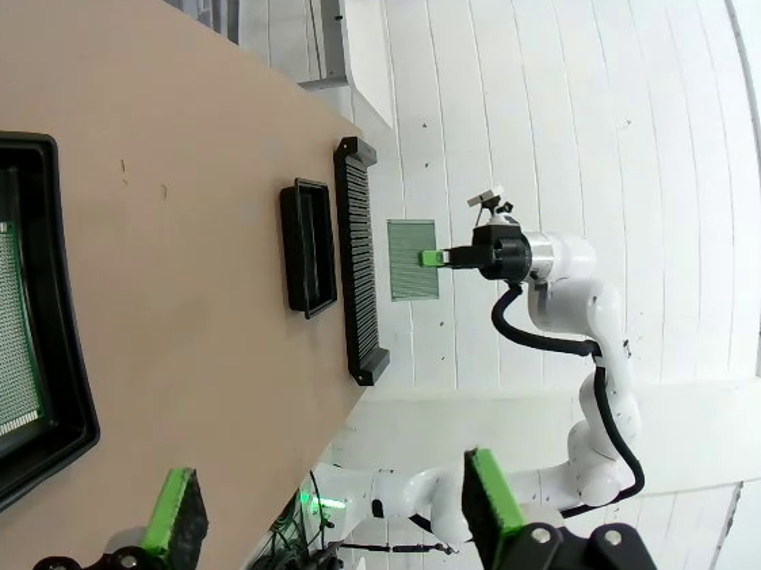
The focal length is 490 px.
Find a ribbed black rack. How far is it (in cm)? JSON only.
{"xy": [355, 156], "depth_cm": 89.2}
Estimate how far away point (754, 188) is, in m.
1.619
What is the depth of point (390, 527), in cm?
214.2
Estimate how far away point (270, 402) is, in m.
0.589
